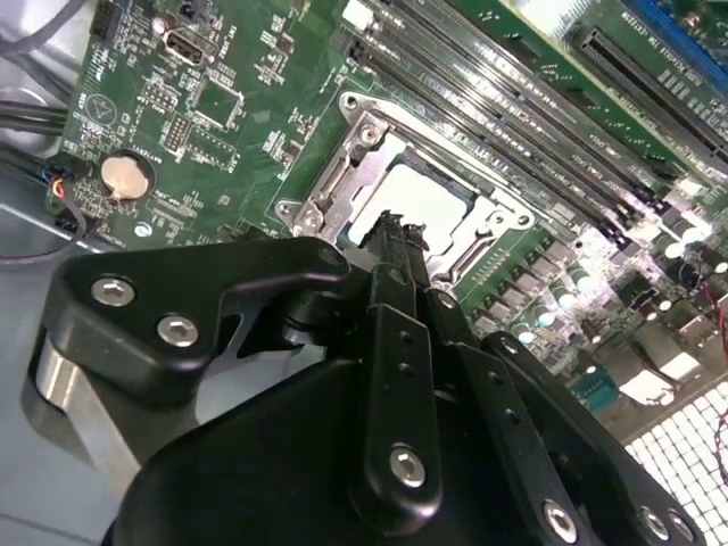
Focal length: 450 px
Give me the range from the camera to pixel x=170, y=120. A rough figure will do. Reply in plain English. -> Pixel x=170, y=120 appears at a camera distance of 0.19 metres.
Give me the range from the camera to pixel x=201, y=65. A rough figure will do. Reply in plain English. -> Pixel x=201, y=65 appears at a camera distance of 0.17 metres.
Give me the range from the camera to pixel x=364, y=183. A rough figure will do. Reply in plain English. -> Pixel x=364, y=183 appears at a camera distance of 0.19 metres.
